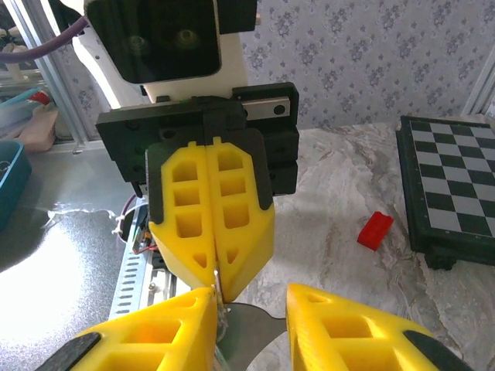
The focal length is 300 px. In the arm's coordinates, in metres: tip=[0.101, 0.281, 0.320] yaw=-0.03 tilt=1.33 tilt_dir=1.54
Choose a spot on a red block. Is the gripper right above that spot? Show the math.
Red block: at (374, 230)
Going straight down, the gripper lands at: (253, 345)
Gap right in the picture ≈ 0.192 m
Gap up in the picture ≈ 0.268 m
Picture right, in the arm's axes = (cos(yaw), sin(yaw)) = (cos(-0.03), sin(-0.03)) = (1.000, -0.030)
Picture up, in the arm's axes = (-sin(yaw), cos(yaw)) = (0.030, 1.000)
Move = gap right × picture right + gap up × picture up = 0.192 × (1.000, -0.030) + 0.268 × (0.030, 1.000) = (0.200, 0.262) m
Target = tip + move = (0.101, 0.281) + (0.200, 0.262) = (0.301, 0.543) m
Distance to move = √(0.200² + 0.262²) = 0.330 m
Lined up (within 0.02 m)? 0.330 ≥ 0.02, so no
